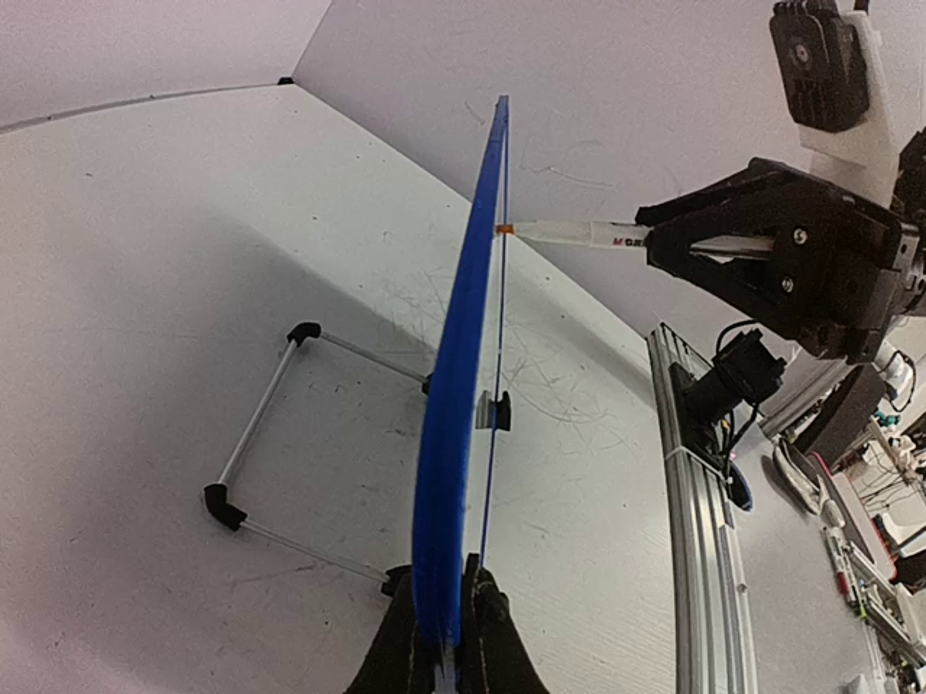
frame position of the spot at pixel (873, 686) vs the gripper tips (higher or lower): lower
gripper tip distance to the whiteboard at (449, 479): 5.2 cm
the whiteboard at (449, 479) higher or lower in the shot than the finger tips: higher
